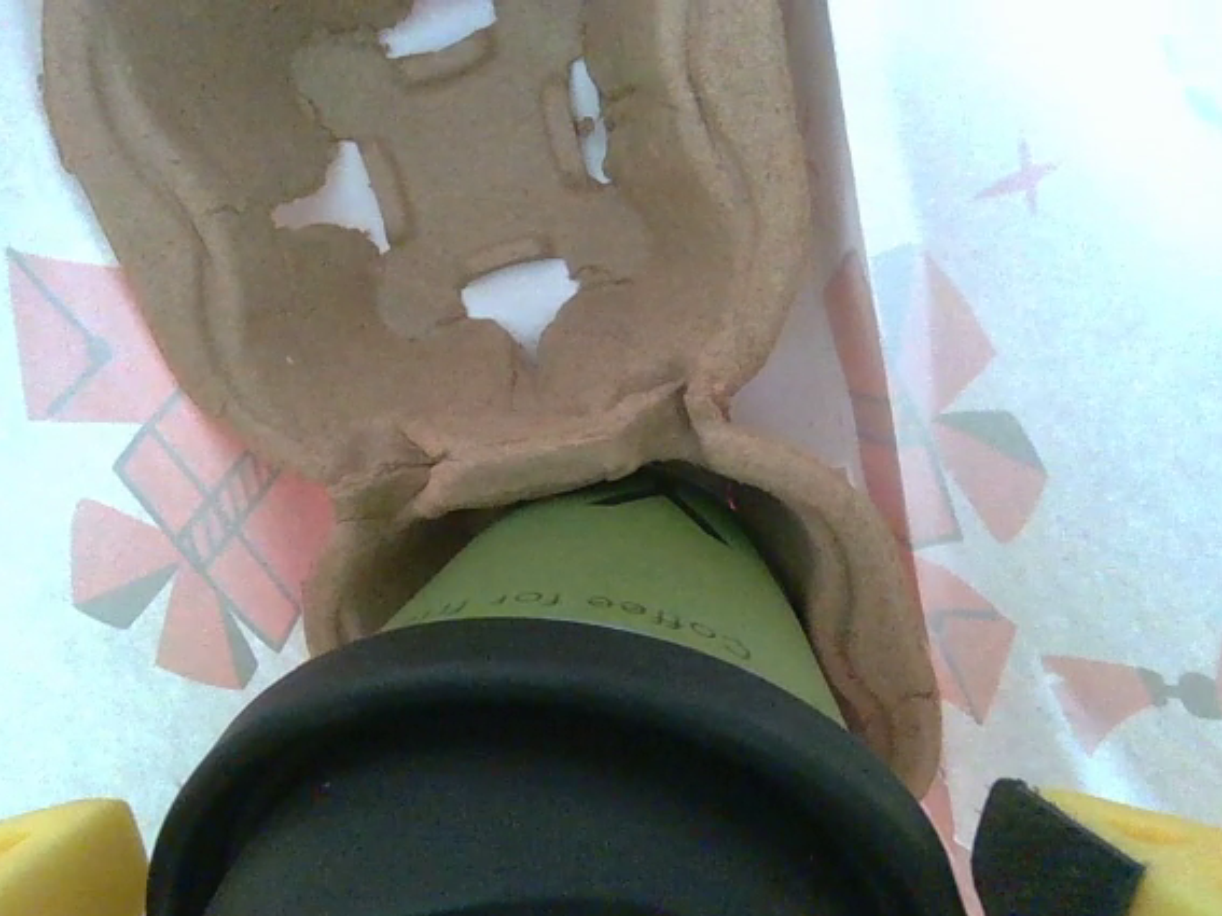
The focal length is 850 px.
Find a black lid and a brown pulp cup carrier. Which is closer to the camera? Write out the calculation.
Black lid: pixel (453, 787), depth: about 7.7 cm
Brown pulp cup carrier: pixel (395, 378), depth: about 18.1 cm
Compare the depths: 7.7 < 18.1
Closer: black lid
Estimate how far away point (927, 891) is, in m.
0.08
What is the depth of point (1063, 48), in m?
0.16
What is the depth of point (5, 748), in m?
0.23
